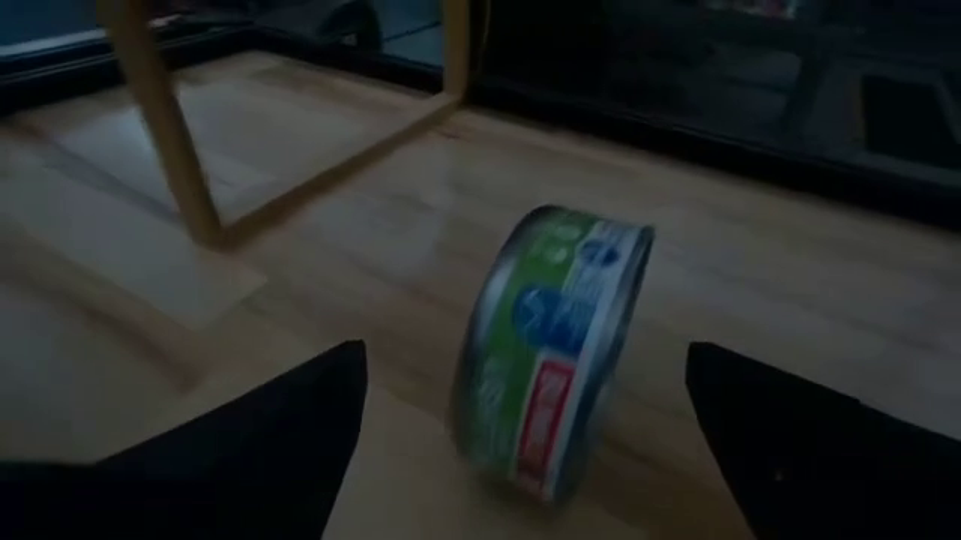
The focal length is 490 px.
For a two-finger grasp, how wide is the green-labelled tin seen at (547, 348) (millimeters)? approximately 37 millimeters
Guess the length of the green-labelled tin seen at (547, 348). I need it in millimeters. approximately 76 millimeters
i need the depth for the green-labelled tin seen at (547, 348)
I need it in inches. approximately 4.6 inches
